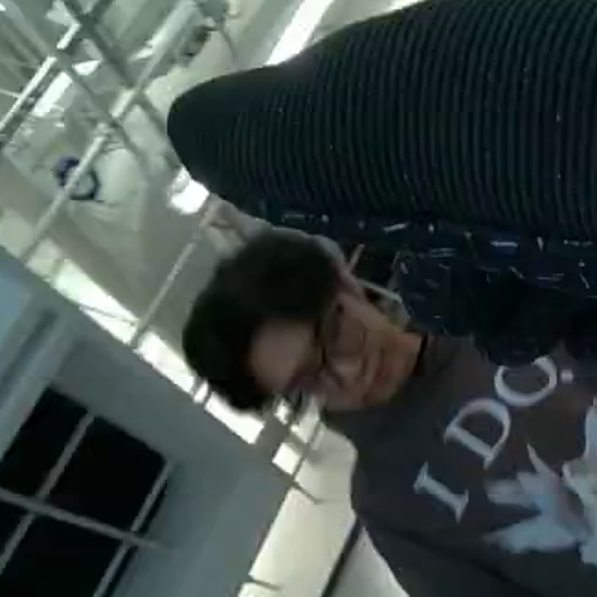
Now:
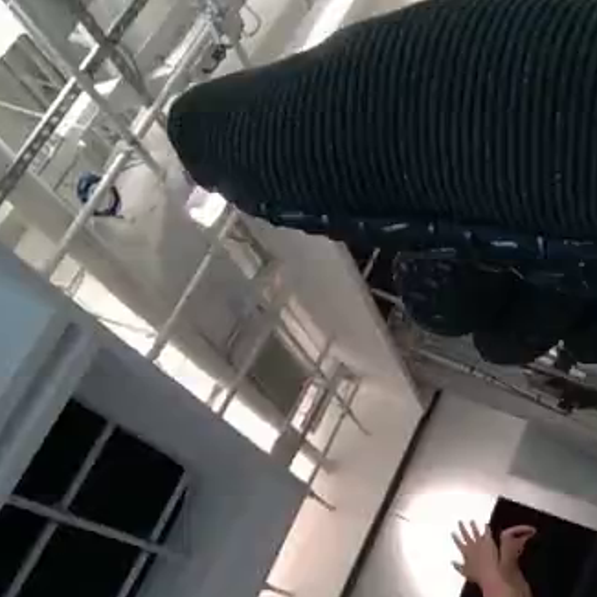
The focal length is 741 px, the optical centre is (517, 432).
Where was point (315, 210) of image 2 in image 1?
on the gripper
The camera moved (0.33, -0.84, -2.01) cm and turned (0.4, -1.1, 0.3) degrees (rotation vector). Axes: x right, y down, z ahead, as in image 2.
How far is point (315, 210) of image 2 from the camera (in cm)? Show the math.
Same point in image 1: it moves with the camera, so can't triangulate
Depth by eye ≈ 9.5 cm
